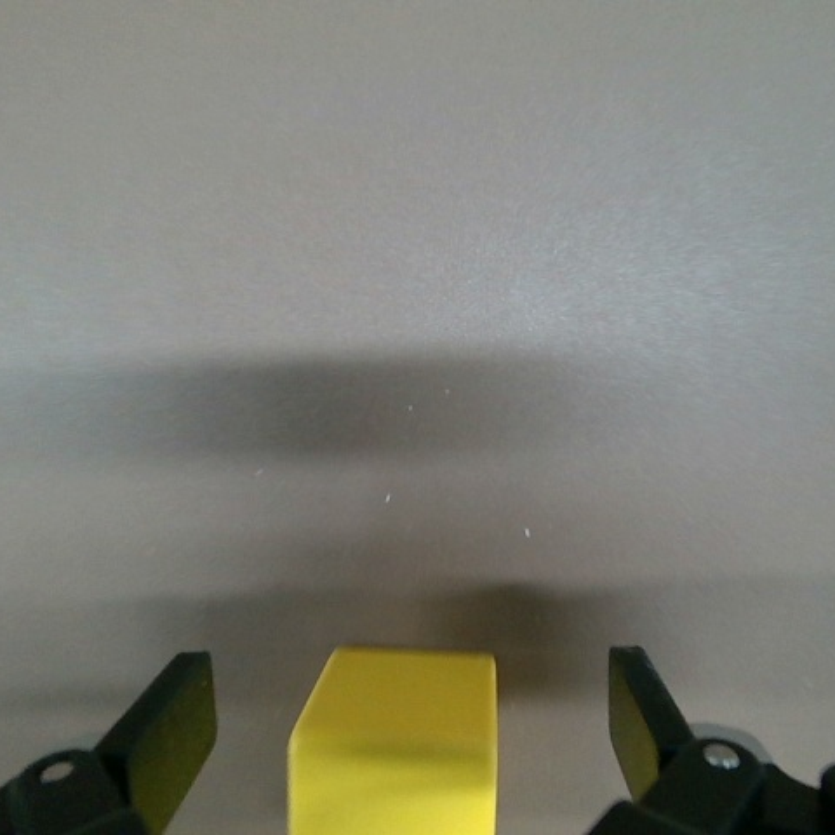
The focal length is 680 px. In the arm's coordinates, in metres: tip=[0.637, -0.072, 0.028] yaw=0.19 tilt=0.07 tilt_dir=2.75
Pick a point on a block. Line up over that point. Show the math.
Block: at (395, 731)
Going straight down, the gripper lands at: (426, 612)
Gap right in the picture ~ -0.004 m
Gap up in the picture ~ -0.016 m
Picture right, in the arm's axes = (cos(yaw), sin(yaw)) = (cos(0.19), sin(0.19)) = (0.982, 0.189)
Picture up, in the arm's axes = (-sin(yaw), cos(yaw)) = (-0.189, 0.982)
Move = gap right * picture right + gap up * picture up = -0.004 * (0.982, 0.189) + (-0.016) * (-0.189, 0.982) = (-0.001, -0.016) m
Target = tip + move = (0.637, -0.072) + (-0.001, -0.016) = (0.636, -0.088) m
Distance to move = sqrt((-0.001)**2 + (-0.016)**2) = 0.016 m
Lined up already (within 0.02 m)? 0.016 < 0.02, so yes
